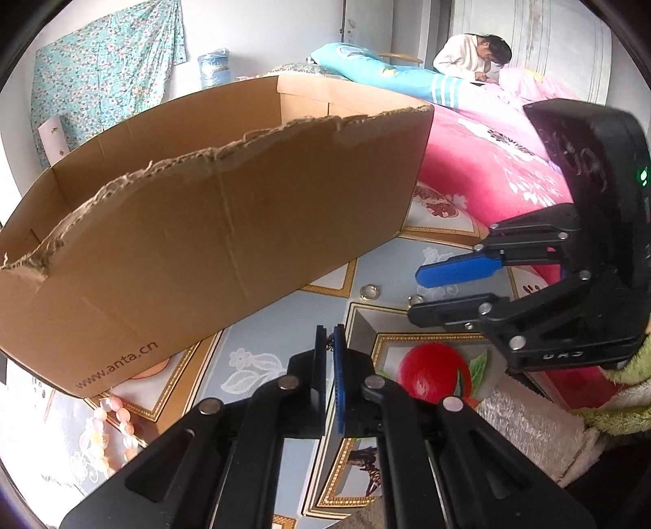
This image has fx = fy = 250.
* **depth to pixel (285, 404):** 7 centimetres.
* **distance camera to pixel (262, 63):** 150 centimetres.
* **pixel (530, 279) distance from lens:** 18 centimetres.
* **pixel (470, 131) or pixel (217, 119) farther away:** Pixel (470, 131).
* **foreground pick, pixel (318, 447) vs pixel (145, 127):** Pixel (318, 447).
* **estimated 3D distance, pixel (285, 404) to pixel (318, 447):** 6 centimetres.
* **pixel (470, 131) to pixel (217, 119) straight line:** 46 centimetres.
